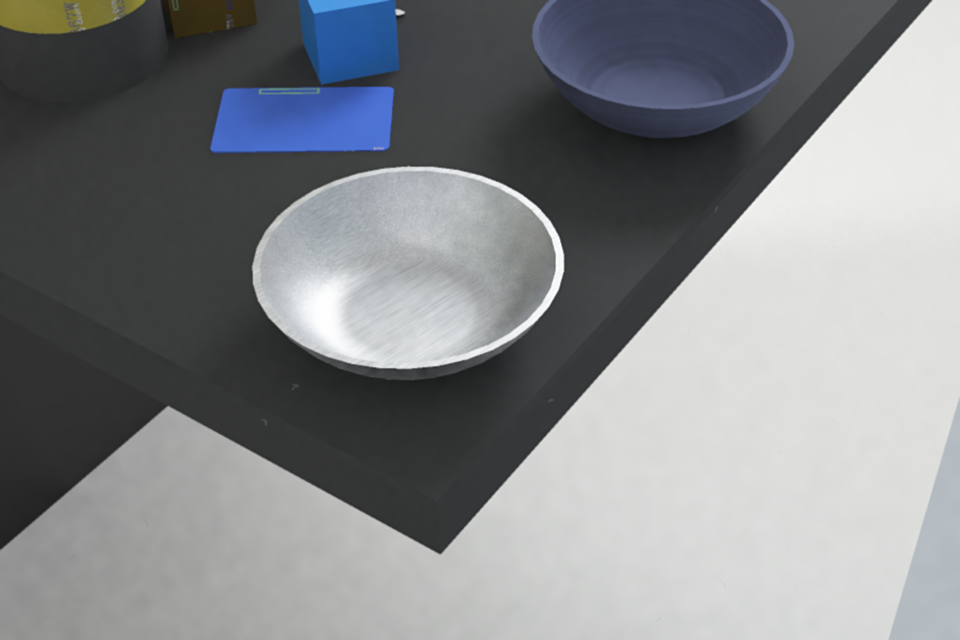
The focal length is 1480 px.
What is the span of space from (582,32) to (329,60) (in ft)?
0.422

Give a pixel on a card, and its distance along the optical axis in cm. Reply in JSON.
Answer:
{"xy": [304, 120], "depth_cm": 72.9}

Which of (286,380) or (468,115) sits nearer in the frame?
(286,380)

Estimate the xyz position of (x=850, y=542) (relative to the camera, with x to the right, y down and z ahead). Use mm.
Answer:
(420, 252, 1681)

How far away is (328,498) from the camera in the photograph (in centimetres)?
173.9

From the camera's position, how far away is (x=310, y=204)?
0.632m

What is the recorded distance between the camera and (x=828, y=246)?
81.33 inches

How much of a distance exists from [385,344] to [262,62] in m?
0.230

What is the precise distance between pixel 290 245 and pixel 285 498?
3.782ft

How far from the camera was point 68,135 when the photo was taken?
72.4 cm

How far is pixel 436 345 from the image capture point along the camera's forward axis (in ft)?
1.984

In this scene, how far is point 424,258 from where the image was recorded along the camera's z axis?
0.645 m

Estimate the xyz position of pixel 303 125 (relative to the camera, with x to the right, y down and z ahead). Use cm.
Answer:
(-8.6, -9.5, 72.6)

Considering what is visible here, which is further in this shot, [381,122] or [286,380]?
[381,122]

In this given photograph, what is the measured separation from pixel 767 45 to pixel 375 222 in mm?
223

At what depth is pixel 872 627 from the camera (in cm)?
159.5

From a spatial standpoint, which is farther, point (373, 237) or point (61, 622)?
point (61, 622)

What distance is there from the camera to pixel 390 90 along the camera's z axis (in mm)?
747
